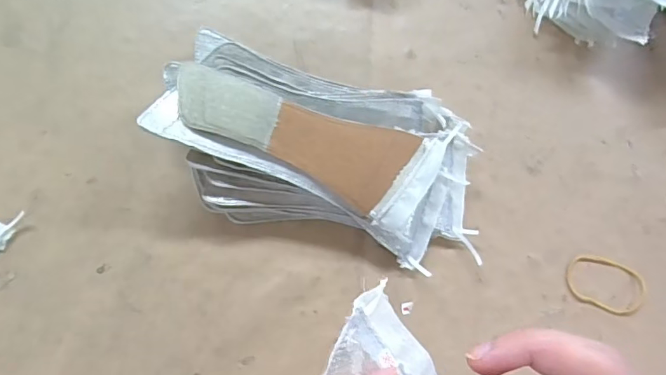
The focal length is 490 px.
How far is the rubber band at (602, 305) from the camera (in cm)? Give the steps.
Endpoints: (565, 269), (644, 300)
Actual span ~ 5.8 cm
Span in the image = sqrt((644 - 565)**2 + (300 - 269)**2) = 85 px
Distance from the camera = focal length * actual span / span in the image = 490 * 5.8 / 85 = 33.4 cm
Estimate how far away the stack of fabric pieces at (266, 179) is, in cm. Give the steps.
Endpoints: (137, 117), (465, 210)
Actual span ~ 21.4 cm
Span in the image = sqrt((465 - 137)**2 + (210 - 117)**2) = 341 px
Distance from the camera = focal length * actual span / span in the image = 490 * 21.4 / 341 = 30.8 cm
